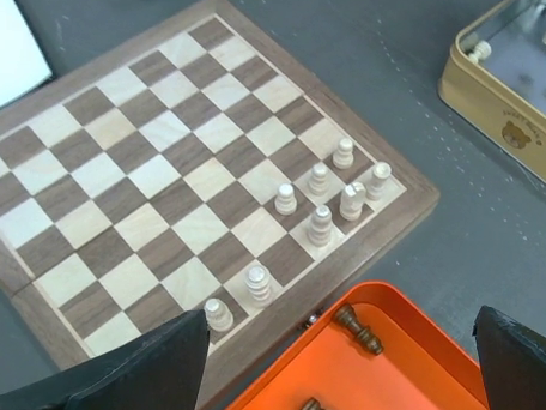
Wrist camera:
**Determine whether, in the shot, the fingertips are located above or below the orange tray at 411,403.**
above

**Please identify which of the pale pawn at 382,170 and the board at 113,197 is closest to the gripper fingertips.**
the pale pawn

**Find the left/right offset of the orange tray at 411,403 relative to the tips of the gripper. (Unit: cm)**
right: 5.1 centimeters

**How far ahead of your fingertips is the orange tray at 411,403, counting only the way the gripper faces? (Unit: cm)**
5.5 centimeters

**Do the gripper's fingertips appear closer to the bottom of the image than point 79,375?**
no

